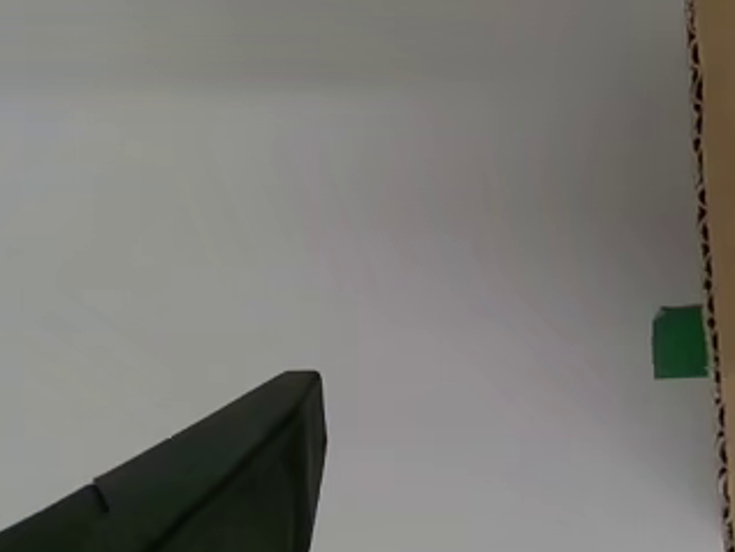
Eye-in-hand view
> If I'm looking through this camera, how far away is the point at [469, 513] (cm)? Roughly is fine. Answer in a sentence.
I'd estimate 31 cm.
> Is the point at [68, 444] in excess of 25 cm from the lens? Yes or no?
yes
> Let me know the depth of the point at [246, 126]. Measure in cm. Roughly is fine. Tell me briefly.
34 cm.
